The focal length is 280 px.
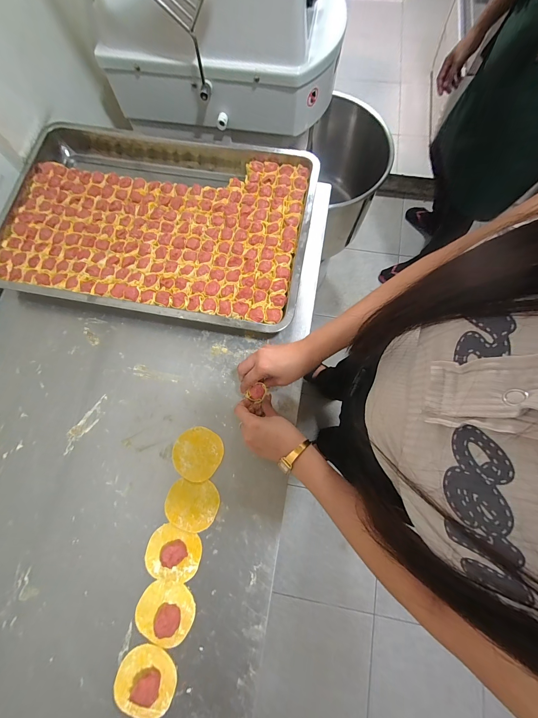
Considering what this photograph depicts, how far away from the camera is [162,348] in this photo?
518 mm

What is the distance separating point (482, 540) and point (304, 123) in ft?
2.844

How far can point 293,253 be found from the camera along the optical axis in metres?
0.539

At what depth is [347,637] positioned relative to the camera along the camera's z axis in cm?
100.0

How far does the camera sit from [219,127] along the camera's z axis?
2.319ft

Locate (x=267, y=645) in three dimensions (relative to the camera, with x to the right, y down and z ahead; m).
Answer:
(-0.009, 1.025, 0.976)

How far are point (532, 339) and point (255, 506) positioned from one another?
0.406 meters

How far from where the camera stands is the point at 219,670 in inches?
14.63

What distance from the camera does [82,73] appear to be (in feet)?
2.222

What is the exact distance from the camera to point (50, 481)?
0.441 m

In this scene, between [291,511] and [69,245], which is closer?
[69,245]

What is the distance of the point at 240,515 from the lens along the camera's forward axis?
432mm

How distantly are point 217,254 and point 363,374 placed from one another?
1.130 feet

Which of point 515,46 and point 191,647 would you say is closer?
point 191,647

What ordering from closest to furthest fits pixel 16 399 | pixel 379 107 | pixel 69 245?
pixel 16 399, pixel 69 245, pixel 379 107

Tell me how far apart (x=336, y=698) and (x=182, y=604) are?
1056mm

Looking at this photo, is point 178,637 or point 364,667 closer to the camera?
point 178,637

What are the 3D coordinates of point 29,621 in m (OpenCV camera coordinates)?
(-0.343, 0.376, 0.383)

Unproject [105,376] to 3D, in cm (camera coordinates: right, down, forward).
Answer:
(-29.1, 3.3, 49.6)

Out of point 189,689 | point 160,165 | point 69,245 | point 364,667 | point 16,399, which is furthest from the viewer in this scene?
point 364,667

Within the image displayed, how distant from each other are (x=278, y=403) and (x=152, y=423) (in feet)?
0.706

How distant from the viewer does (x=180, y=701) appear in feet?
1.182
